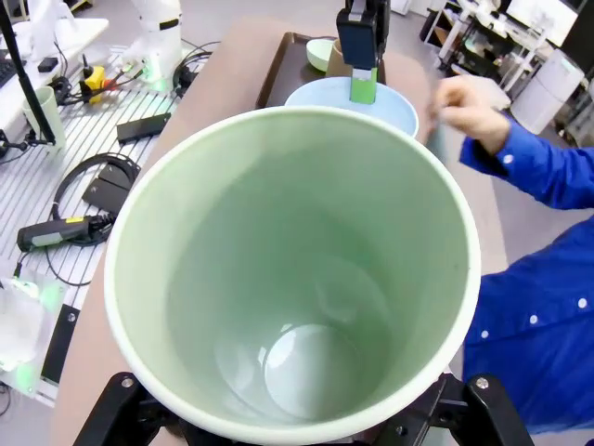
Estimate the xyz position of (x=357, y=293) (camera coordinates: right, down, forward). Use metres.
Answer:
(0.028, 0.030, 0.161)

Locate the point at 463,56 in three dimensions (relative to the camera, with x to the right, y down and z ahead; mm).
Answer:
(1499, -1609, 2569)

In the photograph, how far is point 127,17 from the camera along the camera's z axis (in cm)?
227.6

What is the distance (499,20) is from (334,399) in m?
3.26

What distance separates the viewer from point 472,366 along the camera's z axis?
0.51 m

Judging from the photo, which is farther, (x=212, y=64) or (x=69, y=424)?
(x=212, y=64)

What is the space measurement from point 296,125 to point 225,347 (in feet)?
0.33

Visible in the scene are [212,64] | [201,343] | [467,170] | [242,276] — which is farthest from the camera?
[467,170]

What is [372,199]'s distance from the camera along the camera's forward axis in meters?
0.12

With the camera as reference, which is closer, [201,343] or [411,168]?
[411,168]

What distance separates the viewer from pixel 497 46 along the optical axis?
2277mm

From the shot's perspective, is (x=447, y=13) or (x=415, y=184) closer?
(x=415, y=184)

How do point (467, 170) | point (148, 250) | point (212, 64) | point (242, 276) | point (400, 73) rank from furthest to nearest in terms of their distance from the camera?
1. point (467, 170)
2. point (400, 73)
3. point (212, 64)
4. point (242, 276)
5. point (148, 250)

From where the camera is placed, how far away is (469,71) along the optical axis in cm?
263.4

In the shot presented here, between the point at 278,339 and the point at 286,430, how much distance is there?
130 mm

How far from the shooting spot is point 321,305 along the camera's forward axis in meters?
0.18

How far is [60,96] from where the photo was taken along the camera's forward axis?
2.296 ft

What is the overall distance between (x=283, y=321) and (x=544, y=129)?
387.5cm

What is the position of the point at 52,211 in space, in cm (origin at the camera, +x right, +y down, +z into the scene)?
(-54.9, -4.3, 60.2)

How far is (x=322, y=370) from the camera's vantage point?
0.17m

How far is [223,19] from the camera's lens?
2.47 metres

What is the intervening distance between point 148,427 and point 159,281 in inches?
1.98

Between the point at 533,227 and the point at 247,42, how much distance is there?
224.0cm
